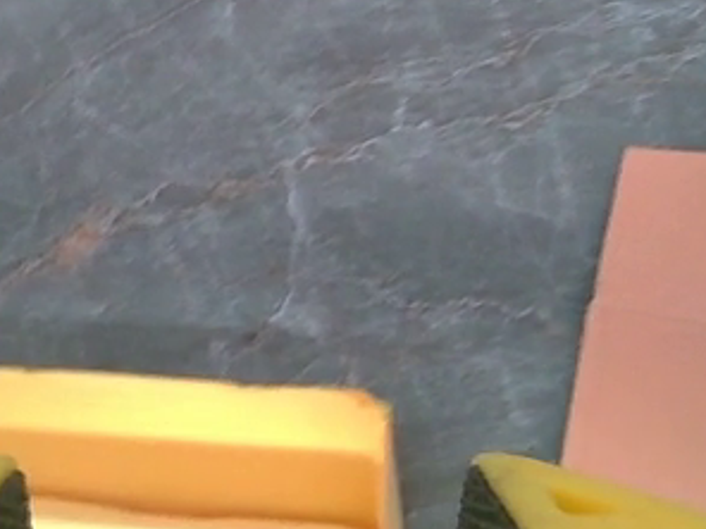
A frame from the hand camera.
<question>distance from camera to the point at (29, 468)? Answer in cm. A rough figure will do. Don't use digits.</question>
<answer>Twenty-three centimetres</answer>
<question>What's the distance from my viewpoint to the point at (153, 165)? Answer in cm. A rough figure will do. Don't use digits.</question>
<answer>Twenty-six centimetres</answer>
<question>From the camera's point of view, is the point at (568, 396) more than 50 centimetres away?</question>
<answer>No</answer>
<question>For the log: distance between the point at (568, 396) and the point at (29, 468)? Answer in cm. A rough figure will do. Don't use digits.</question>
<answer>Thirteen centimetres</answer>
